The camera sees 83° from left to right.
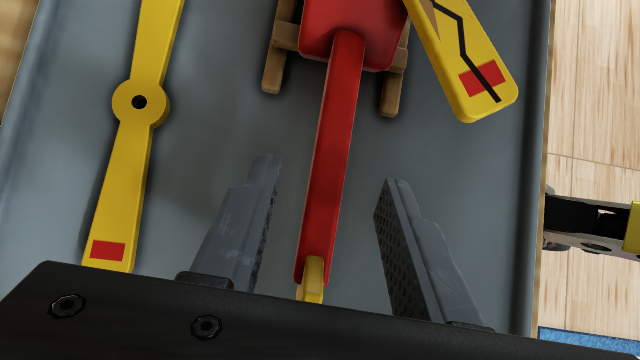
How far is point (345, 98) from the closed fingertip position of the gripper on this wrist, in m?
0.048

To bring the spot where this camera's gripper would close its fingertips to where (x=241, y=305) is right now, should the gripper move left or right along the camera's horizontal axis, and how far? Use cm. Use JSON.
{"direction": "left", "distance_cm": 1.7}

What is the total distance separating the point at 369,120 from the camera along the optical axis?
249 millimetres

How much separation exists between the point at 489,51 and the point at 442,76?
22mm

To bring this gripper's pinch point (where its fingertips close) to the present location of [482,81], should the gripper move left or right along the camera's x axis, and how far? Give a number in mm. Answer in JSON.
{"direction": "right", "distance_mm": 62}

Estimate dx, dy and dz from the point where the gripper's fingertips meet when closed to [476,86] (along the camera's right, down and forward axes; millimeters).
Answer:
(60, -41, -5)

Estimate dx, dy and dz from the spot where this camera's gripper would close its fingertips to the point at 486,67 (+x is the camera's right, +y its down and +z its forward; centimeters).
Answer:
(6.4, -4.9, -0.3)

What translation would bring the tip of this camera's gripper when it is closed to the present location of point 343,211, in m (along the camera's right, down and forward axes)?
(0.011, 0.017, 0.085)

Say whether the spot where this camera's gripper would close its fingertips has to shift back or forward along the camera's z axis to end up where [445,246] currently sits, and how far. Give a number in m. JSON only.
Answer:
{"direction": "back", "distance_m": 0.040}

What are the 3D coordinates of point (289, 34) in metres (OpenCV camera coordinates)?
(-0.019, -0.091, 0.230)

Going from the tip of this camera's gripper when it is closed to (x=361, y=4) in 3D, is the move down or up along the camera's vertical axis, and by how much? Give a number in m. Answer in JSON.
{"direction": "up", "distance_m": 0.088}

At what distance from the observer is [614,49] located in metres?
1.145

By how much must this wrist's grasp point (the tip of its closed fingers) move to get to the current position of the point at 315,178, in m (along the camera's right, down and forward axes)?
(-0.006, -0.004, 0.014)

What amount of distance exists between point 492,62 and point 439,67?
0.022m

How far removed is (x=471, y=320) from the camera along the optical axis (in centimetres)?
8.7

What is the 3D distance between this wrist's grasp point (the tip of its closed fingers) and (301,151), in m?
0.092

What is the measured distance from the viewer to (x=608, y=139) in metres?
1.096

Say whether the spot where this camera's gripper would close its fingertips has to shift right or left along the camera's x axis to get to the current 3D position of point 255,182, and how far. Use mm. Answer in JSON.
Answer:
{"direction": "left", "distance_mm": 26}

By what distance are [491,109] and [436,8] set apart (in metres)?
0.047

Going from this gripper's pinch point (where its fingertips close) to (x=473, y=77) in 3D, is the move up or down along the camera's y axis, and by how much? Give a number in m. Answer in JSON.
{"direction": "up", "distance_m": 0.045}
